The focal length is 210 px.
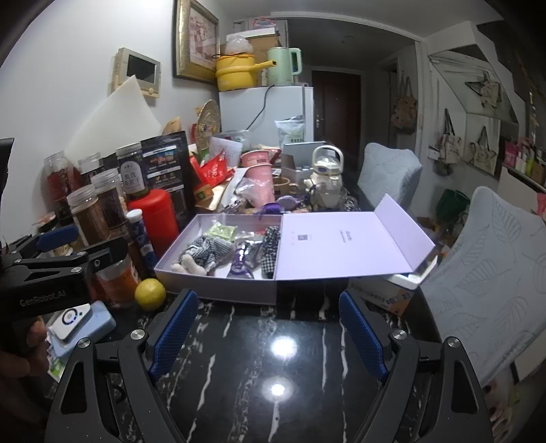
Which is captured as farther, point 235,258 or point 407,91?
point 407,91

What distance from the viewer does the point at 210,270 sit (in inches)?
15.23

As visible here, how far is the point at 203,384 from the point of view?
0.711ft

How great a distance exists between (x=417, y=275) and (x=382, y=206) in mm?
209

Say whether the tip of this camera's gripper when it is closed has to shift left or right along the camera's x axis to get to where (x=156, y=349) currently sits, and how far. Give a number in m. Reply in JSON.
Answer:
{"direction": "left", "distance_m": 0.048}

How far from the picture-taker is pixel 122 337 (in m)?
0.264

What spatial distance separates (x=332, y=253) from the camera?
13.52 inches

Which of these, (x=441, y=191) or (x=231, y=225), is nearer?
(x=231, y=225)

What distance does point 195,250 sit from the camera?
367mm

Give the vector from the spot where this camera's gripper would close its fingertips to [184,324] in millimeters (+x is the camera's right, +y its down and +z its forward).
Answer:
(-46, 13, -31)

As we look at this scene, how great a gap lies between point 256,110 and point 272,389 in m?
1.150

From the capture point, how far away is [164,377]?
21.9 centimetres

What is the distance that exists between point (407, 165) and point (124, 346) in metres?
0.788

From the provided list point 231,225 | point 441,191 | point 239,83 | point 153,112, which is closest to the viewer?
point 231,225

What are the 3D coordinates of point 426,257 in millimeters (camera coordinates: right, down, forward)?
(243, 39, 257)

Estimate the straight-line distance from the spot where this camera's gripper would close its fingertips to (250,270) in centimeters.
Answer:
25.5

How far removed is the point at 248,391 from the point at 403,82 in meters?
2.737

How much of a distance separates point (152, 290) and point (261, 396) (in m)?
0.240

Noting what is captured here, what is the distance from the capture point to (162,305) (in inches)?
13.12

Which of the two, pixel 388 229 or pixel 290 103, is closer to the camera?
pixel 388 229

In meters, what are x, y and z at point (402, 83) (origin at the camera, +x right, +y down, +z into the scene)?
(1.499, -1.675, 1.553)

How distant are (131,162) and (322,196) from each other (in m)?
0.437

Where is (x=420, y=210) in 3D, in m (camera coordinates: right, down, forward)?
(1.565, -0.228, 1.755)

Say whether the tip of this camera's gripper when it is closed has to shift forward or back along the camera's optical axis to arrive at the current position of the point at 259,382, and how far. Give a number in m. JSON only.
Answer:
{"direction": "forward", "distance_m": 0.094}

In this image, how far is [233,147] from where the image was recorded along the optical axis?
641 mm

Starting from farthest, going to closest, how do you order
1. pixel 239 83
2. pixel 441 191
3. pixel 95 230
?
pixel 441 191
pixel 239 83
pixel 95 230

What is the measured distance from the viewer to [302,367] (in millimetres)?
240
